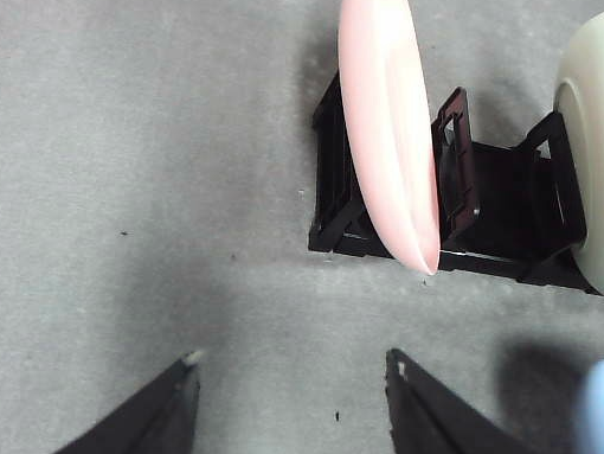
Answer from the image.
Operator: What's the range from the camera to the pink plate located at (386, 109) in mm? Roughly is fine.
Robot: 252 millimetres
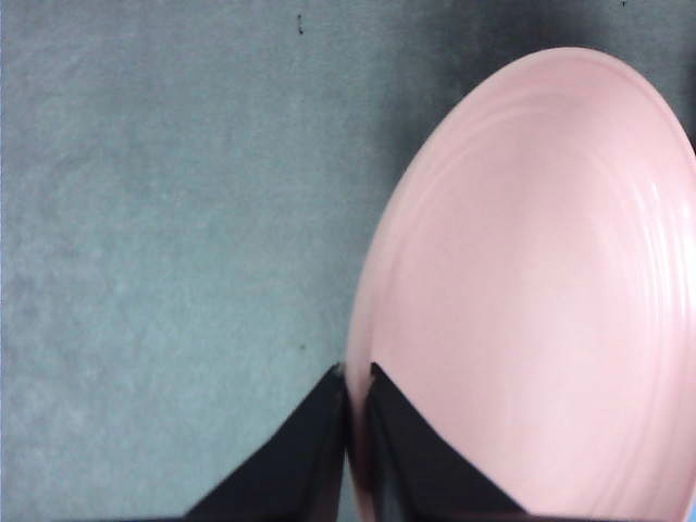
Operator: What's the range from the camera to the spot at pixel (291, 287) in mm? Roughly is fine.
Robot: 379 millimetres
